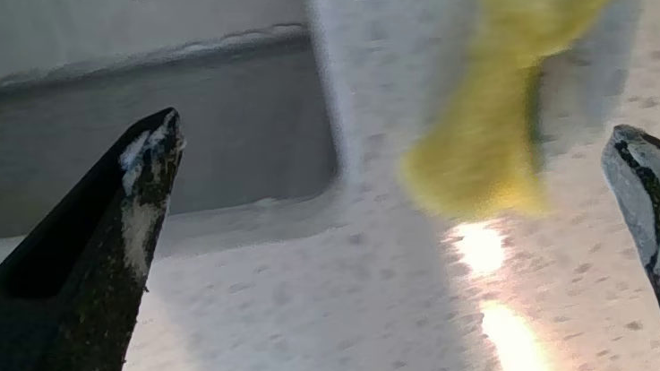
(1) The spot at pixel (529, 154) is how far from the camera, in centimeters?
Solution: ~13.9 centimeters
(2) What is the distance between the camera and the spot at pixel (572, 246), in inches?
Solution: ~5.9 inches
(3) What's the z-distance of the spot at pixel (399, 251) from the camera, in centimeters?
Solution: ~15.3 centimeters
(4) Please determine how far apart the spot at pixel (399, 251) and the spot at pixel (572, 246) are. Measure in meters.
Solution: ~0.045 meters
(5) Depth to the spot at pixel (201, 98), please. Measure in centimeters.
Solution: ~31.0 centimeters
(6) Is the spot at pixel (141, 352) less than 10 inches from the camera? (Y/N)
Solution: Y
